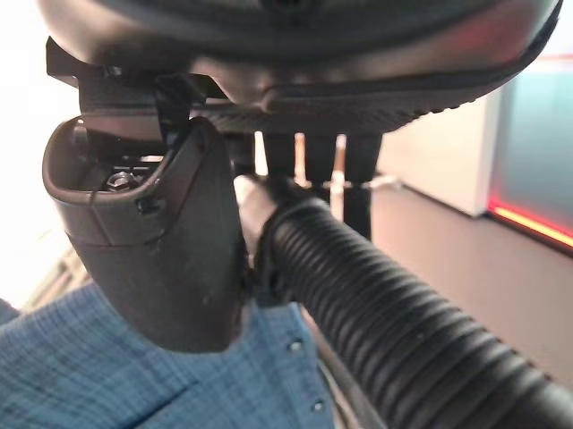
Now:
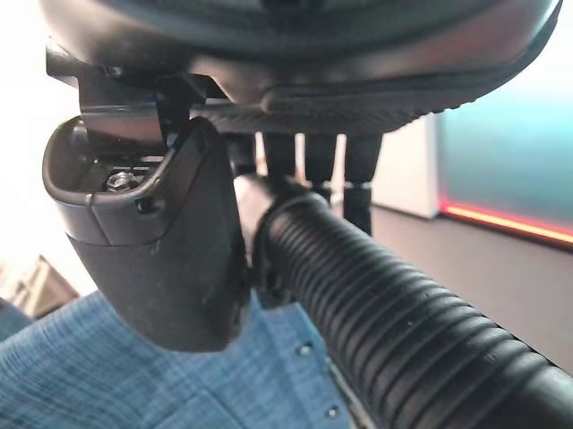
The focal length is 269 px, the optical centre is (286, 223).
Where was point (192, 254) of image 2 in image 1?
on the gripper
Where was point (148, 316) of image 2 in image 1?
on the gripper
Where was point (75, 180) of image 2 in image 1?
on the gripper
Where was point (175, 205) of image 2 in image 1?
on the gripper
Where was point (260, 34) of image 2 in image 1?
on the gripper
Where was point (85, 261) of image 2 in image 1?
on the gripper
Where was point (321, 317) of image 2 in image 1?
on the gripper
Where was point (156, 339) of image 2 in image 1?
on the gripper
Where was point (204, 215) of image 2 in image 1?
on the gripper
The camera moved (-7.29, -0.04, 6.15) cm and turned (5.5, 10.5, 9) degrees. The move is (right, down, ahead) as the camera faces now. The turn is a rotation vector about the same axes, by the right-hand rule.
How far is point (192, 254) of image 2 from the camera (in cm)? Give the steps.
Same point in image 1: it moves with the camera, so can't triangulate
Depth: about 7.1 cm
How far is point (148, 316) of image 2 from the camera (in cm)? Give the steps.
Same point in image 1: it moves with the camera, so can't triangulate
Depth: about 7.9 cm
